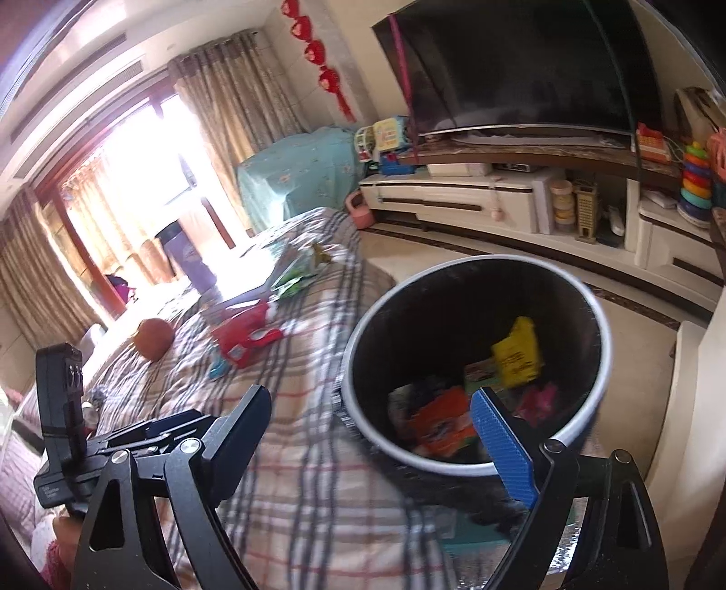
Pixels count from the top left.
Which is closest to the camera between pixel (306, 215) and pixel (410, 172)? pixel (306, 215)
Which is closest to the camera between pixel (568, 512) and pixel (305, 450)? pixel (568, 512)
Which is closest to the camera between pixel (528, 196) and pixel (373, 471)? pixel (373, 471)
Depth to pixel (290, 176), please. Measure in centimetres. about 166.6 cm
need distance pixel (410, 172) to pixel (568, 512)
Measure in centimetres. about 155.1 cm
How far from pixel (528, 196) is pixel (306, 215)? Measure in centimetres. about 76.7 cm
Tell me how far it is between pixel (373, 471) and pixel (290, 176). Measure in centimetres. about 188.5 cm
